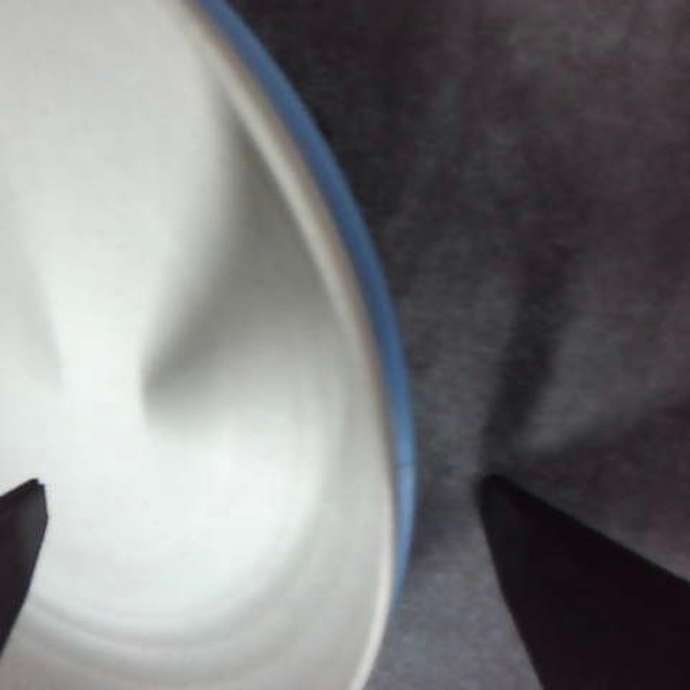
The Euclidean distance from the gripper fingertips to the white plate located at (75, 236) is seven centimetres.
